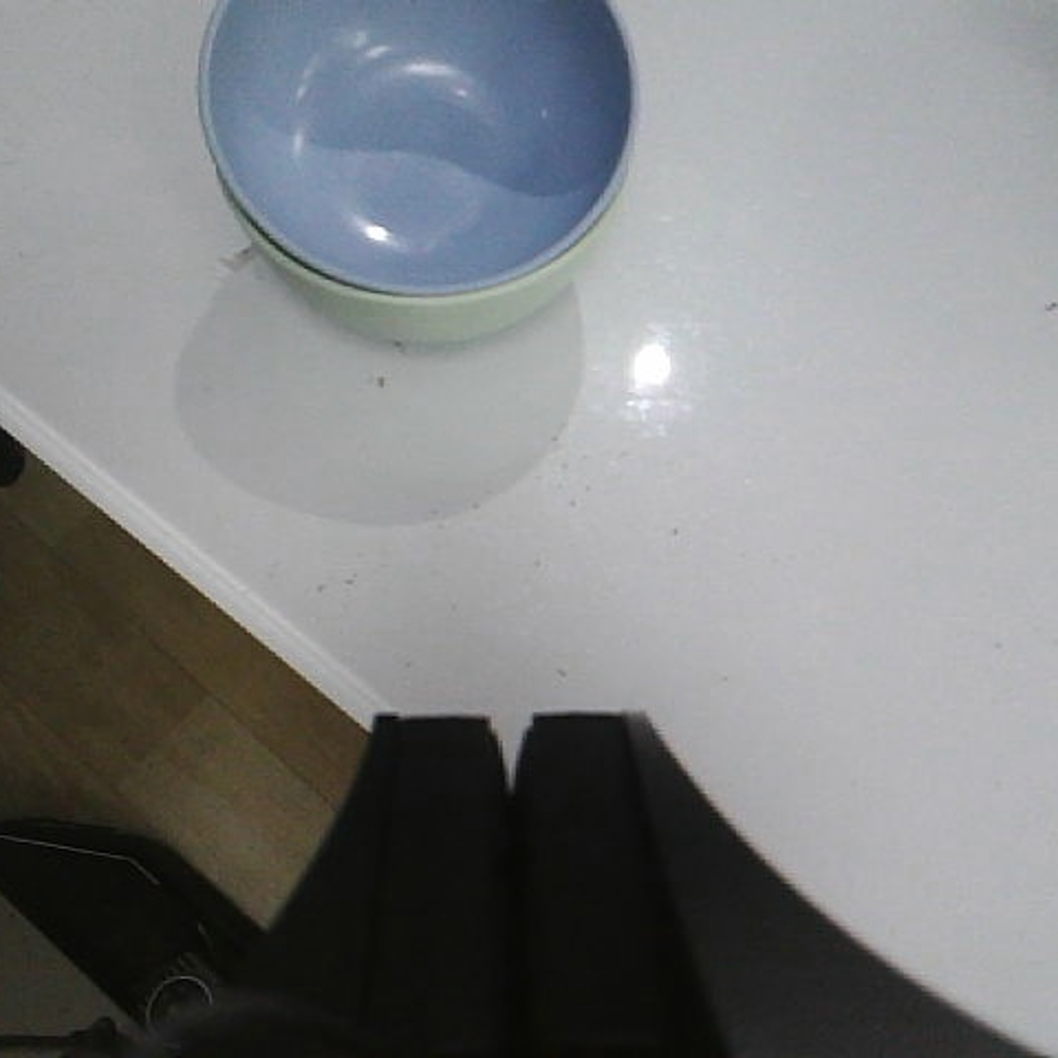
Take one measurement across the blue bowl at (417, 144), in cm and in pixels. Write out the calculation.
Physical size ~ 12.8 cm
Edges: (210, 147), (627, 147)
Size in pixels = 627 - 210 = 417 px
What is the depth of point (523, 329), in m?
0.389
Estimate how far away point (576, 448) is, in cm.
36.9
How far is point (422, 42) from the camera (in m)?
0.385
